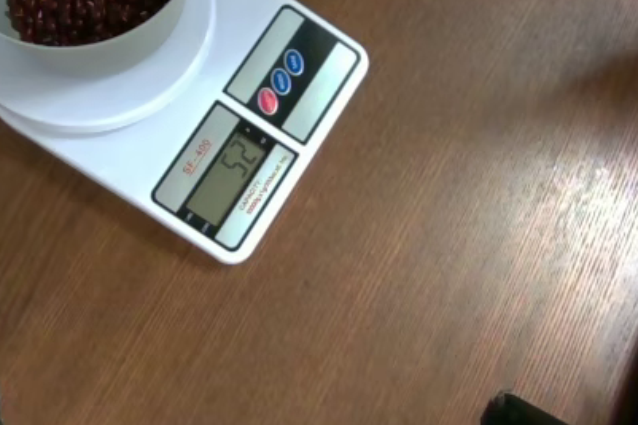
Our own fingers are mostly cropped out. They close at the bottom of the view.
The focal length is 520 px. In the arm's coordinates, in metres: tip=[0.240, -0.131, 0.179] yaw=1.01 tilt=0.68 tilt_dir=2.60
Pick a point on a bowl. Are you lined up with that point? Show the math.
Bowl: pixel (78, 59)
Going straight down, the gripper lands at: (249, 374)
Gap right in the image ~ -0.082 m
Gap up in the image ~ 0.147 m
Image right, in the arm's axes = (cos(yaw), sin(yaw)) = (cos(1.01), sin(1.01)) = (0.532, 0.847)
Image up, in the arm's axes = (-sin(yaw), cos(yaw)) = (-0.847, 0.532)
Move = gap right * image right + gap up * image up = -0.082 * (0.532, 0.847) + 0.147 * (-0.847, 0.532) = (-0.168, 0.009) m
Target = tip + move = (0.240, -0.131) + (-0.168, 0.009) = (0.072, -0.122) m
Length of the move = sqrt((-0.168)**2 + 0.009**2) = 0.168 m
Lined up (within 0.02 m)? 0.168 >= 0.02, so no
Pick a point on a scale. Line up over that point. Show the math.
Scale: pixel (191, 131)
Going straight down, the gripper lands at: (249, 374)
Gap right in the image ~ -0.033 m
Gap up in the image ~ 0.131 m
Image right, in the arm's axes = (cos(yaw), sin(yaw)) = (cos(1.01), sin(1.01)) = (0.532, 0.847)
Image up, in the arm's axes = (-sin(yaw), cos(yaw)) = (-0.847, 0.532)
Move = gap right * image right + gap up * image up = -0.033 * (0.532, 0.847) + 0.131 * (-0.847, 0.532) = (-0.129, 0.042) m
Target = tip + move = (0.240, -0.131) + (-0.129, 0.042) = (0.111, -0.089) m
Length of the move = sqrt((-0.129)**2 + 0.042**2) = 0.136 m
Lined up already (within 0.02 m)? 0.136 >= 0.02, so no
